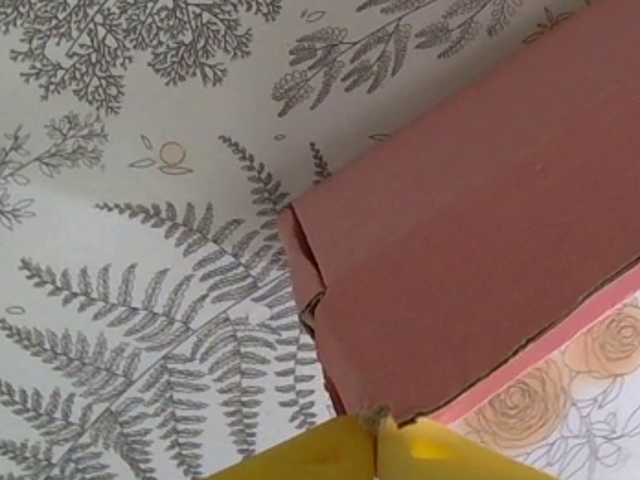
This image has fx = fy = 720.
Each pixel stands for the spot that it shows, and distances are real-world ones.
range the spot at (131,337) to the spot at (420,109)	0.117 m
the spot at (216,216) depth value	0.229 m
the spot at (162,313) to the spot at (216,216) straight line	0.035 m
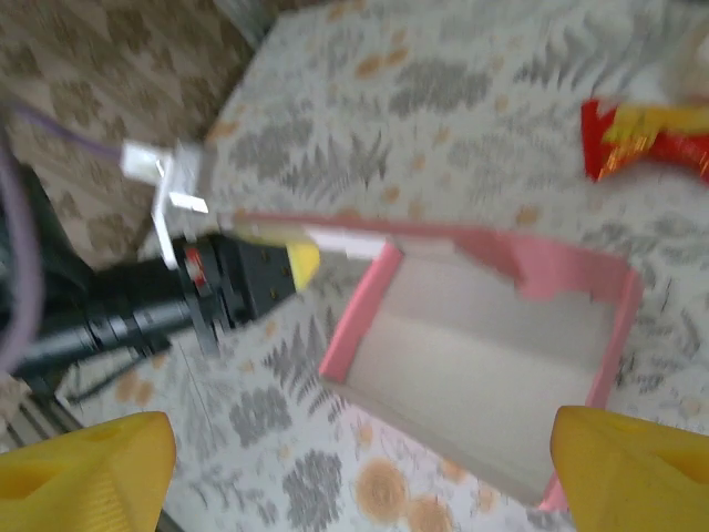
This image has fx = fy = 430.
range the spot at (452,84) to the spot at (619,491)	0.459 m
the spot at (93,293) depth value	0.257 m
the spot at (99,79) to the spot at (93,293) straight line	0.529 m
